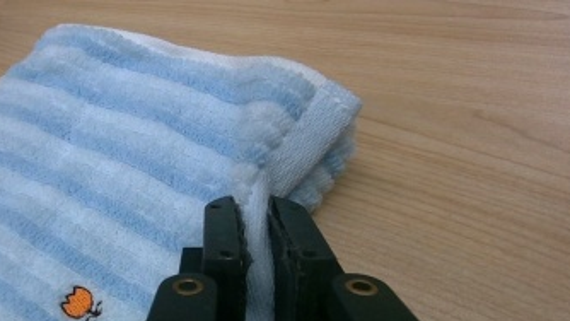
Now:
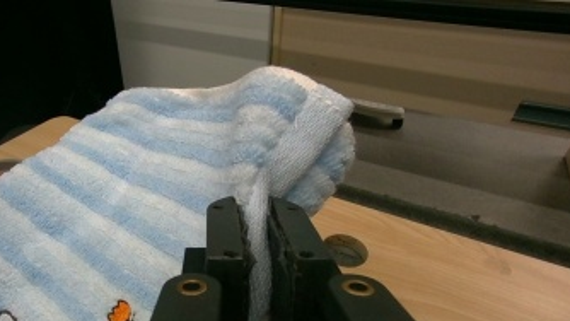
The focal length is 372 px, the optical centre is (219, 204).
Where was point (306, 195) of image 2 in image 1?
moved
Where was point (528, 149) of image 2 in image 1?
out of view
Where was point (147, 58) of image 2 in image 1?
out of view
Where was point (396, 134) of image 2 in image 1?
out of view
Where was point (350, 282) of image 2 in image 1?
on the gripper
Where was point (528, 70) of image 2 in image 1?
out of view
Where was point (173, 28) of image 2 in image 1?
out of view
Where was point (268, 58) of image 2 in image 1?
out of view
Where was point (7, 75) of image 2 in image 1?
out of view
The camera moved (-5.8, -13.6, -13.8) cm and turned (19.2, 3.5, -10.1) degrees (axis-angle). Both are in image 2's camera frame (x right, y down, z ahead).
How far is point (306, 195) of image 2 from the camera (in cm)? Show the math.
Match in image 1: it moved, so can't triangulate
Estimated depth ≈ 13.3 cm
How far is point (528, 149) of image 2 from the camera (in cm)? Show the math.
Match in image 1: out of view, so can't triangulate
Estimated depth ≈ 158.2 cm
